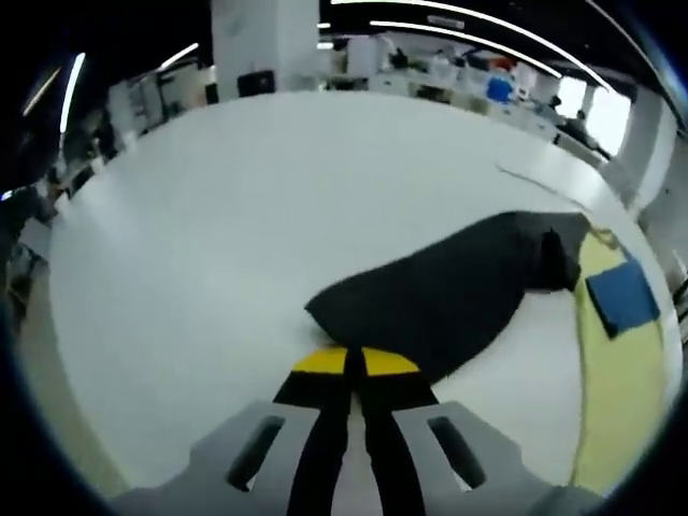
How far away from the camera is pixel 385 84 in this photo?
1759 mm

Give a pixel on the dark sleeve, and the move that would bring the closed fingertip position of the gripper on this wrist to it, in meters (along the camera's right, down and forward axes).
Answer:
(452, 296), offset (0.071, -0.021, 0.021)

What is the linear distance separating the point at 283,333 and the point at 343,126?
1.595ft

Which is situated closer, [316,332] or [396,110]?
[316,332]

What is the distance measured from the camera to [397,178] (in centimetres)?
29.1

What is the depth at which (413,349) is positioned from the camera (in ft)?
0.400

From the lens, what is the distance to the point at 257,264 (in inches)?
7.32

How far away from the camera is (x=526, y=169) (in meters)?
0.383

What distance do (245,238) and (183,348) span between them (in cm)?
12.3

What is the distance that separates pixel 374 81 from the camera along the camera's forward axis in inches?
69.48

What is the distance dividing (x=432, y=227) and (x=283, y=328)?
0.169m

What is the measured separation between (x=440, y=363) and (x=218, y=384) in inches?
5.63

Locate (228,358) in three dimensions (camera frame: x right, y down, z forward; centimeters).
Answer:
(-8.5, 7.2, 12.8)

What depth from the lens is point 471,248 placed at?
17.5 centimetres

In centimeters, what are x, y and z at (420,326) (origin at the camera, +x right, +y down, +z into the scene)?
(4.2, 4.5, 13.2)

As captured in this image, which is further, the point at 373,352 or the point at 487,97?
the point at 487,97

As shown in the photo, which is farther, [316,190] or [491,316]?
[316,190]

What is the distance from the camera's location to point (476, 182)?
0.304 metres
